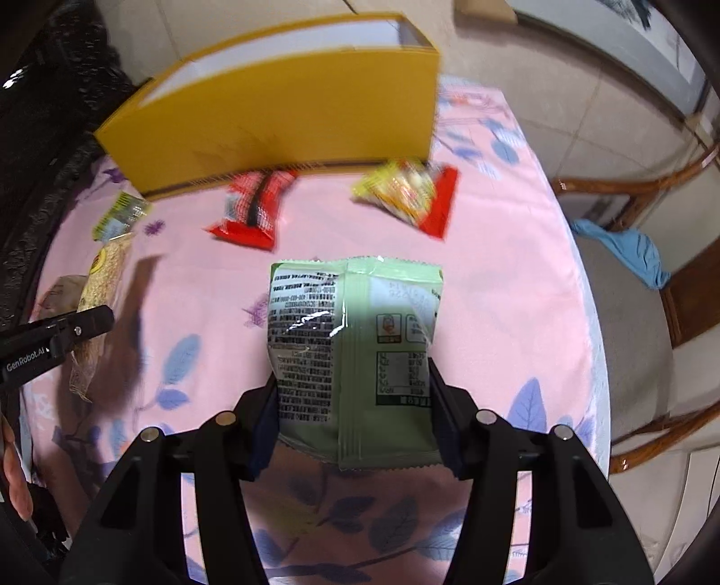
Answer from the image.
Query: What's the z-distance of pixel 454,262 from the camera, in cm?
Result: 19.3 cm
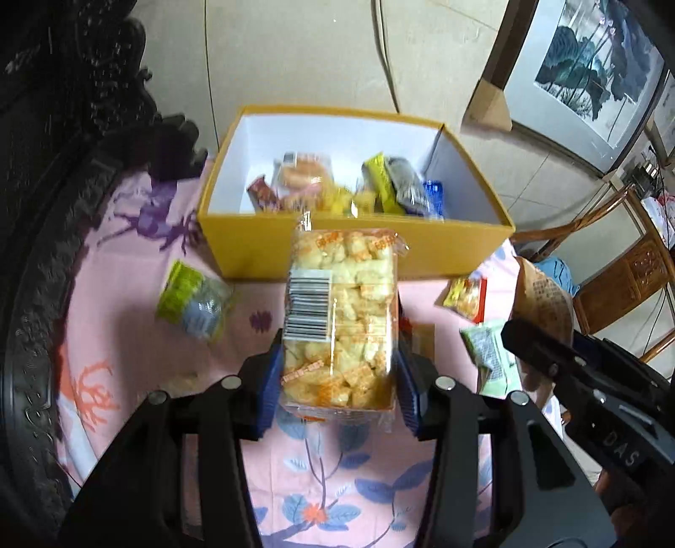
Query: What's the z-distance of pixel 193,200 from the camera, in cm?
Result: 34.9 cm
